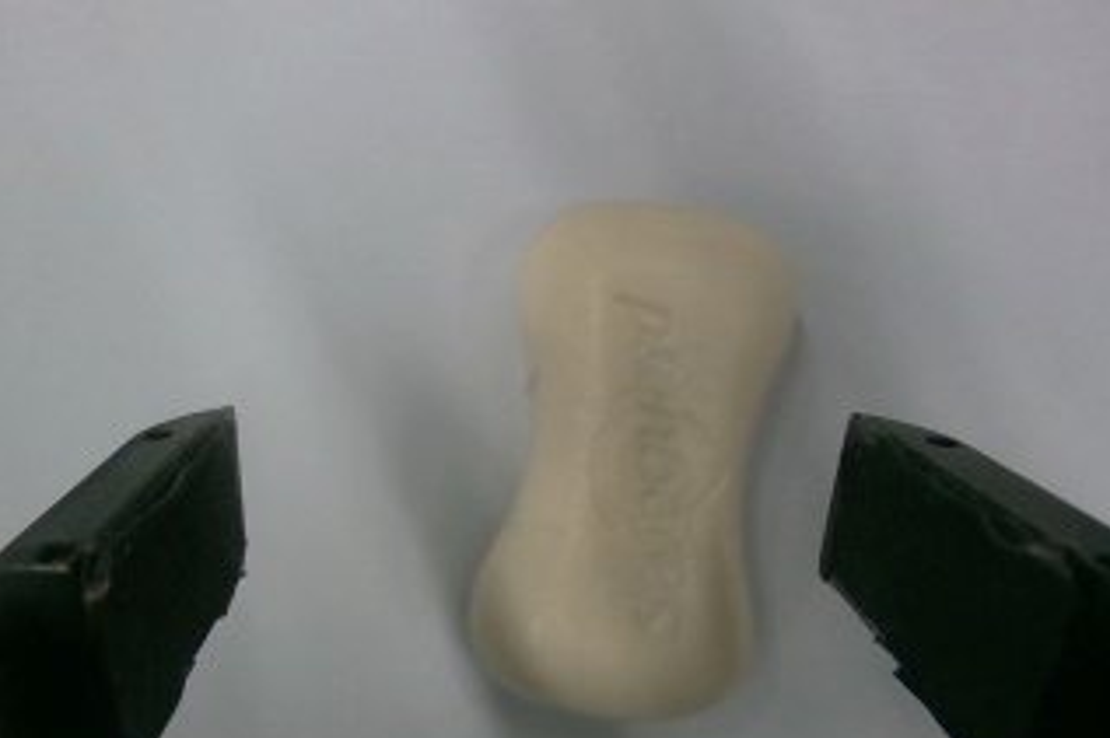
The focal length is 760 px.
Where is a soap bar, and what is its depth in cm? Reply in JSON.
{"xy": [611, 613], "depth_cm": 13.0}
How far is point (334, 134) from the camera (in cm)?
16.1
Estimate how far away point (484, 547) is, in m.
0.161
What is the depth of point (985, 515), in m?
0.072
